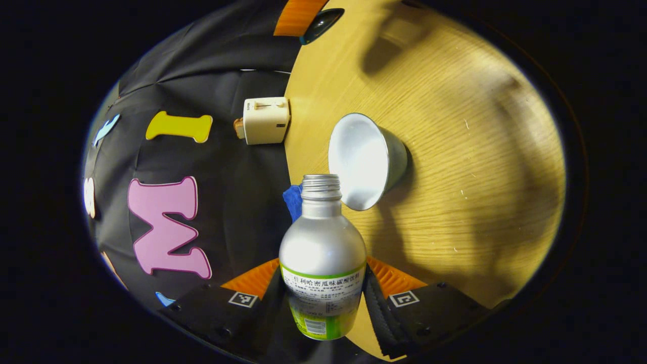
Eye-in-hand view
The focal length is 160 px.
Out of the spot at x=408, y=271 and the spot at x=288, y=121, the one further from the camera is the spot at x=288, y=121.
The distance of the spot at x=214, y=206 from the spot at x=237, y=288 is about 0.426 metres.
The actual distance between the spot at x=288, y=121 and the spot at x=238, y=190 is close to 0.292 metres.
Looking through the camera, the spot at x=237, y=288 is about 0.069 metres away.
Behind the spot at x=335, y=211, at a greater camera distance, sits the spot at x=214, y=206, by 0.296 metres.
The distance separating the spot at x=225, y=185 and the spot at x=335, y=211 is roughly 0.456 metres.
The spot at x=225, y=185 is at a depth of 0.427 metres.
